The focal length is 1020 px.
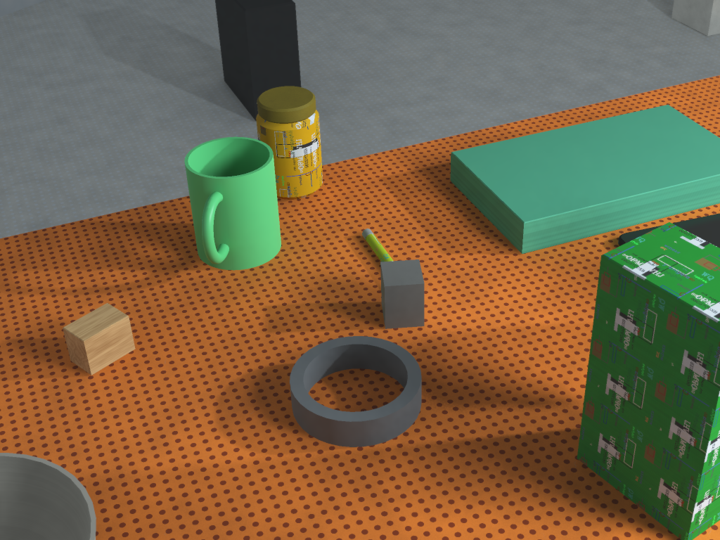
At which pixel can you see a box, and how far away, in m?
(591,176), 0.957 m

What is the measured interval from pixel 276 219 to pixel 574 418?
1.070 ft

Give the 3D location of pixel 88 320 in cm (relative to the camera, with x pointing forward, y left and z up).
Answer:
(79.4, 21.1, -4.0)

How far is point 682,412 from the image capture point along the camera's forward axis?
0.597m

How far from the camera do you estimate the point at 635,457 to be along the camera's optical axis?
0.648 m

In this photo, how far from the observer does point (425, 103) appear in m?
2.691

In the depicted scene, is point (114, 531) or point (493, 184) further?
point (493, 184)

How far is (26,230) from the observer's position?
222.4cm

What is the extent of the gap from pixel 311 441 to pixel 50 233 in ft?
1.277

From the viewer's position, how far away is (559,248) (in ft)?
3.014

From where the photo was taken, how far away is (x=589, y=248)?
3.009 ft

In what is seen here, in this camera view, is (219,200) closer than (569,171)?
Yes

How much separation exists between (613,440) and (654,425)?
44 mm

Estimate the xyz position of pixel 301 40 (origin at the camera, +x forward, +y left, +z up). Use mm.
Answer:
(3087, 175, 692)

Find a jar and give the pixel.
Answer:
(292,139)

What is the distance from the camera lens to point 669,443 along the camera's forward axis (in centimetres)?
61.7

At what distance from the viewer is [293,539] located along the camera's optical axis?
0.651m

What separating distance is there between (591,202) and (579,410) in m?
0.245

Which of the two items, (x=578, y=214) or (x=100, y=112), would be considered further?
(x=100, y=112)
